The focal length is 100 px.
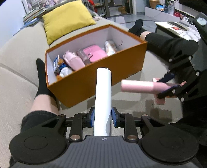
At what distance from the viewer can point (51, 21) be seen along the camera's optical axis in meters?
0.614

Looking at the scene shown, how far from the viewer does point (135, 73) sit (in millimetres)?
320

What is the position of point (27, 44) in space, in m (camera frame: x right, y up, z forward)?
(-0.422, 0.247, 0.380)

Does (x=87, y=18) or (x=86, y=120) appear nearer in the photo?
(x=86, y=120)

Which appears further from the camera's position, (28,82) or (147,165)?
(28,82)

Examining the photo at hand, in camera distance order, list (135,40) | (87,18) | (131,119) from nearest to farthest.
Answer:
(131,119) < (135,40) < (87,18)

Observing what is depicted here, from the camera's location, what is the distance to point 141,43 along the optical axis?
229 millimetres

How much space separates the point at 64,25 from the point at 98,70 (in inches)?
27.61

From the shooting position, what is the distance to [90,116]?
112 mm

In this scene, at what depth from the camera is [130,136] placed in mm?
62

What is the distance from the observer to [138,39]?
0.818 ft

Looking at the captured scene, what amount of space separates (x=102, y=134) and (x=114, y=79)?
196 millimetres

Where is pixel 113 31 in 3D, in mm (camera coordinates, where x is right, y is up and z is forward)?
(41, 234, 347)

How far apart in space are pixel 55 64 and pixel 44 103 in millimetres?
146

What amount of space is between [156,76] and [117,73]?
0.469 ft

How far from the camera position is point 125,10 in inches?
82.62

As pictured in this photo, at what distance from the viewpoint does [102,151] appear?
49mm
